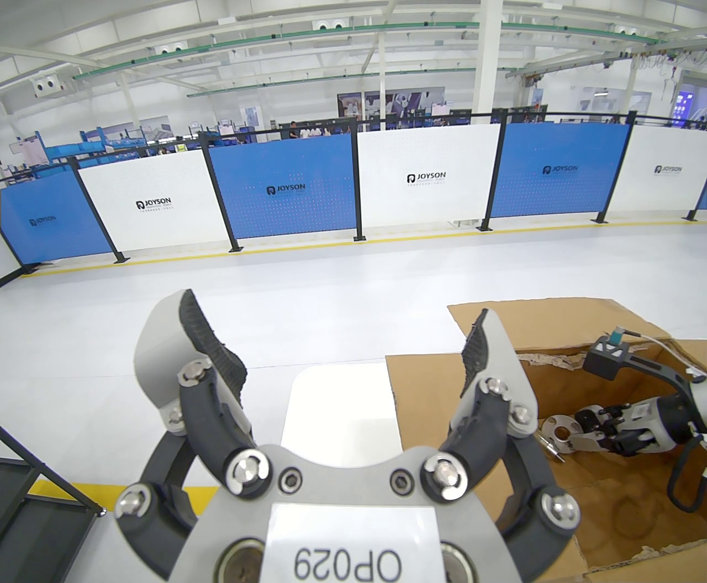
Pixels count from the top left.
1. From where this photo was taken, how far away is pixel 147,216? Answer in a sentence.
The distance from the camera to pixel 147,216 comes out to 2.75 meters.
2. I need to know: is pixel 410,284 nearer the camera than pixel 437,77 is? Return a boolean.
true
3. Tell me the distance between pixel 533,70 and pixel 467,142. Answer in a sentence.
Between pixel 533,70 and pixel 467,142, the distance is 9.82 meters.
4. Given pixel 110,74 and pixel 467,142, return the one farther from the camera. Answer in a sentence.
Of pixel 110,74 and pixel 467,142, the one sitting further away is pixel 110,74.
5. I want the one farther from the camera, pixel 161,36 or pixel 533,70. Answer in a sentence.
For pixel 161,36 versus pixel 533,70, the deeper object is pixel 533,70.
